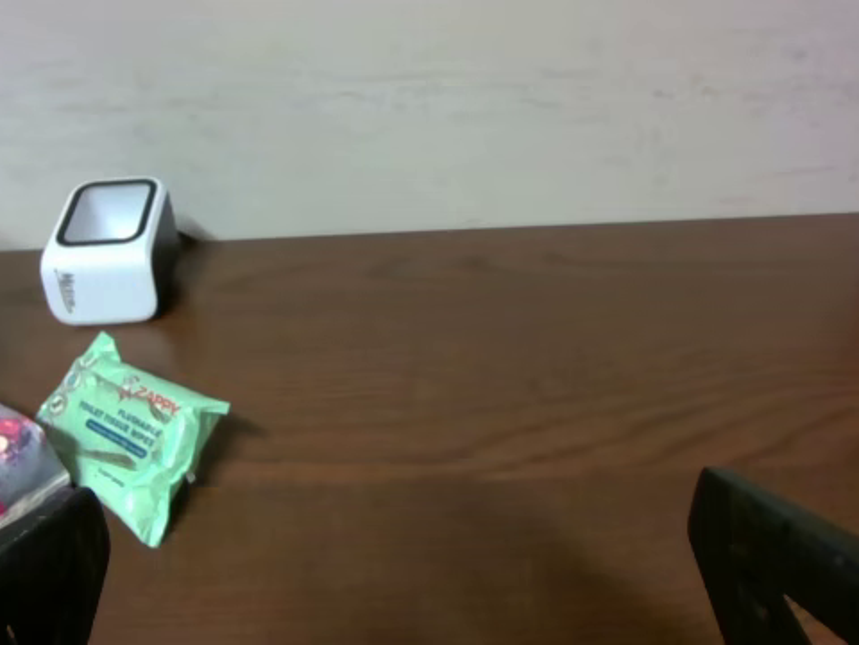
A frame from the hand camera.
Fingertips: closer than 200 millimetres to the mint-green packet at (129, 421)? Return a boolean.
false

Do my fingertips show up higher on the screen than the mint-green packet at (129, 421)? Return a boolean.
false

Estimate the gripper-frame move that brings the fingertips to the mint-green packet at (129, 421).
left by 138 millimetres / down by 107 millimetres / forward by 187 millimetres

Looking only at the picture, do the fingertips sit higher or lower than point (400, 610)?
higher

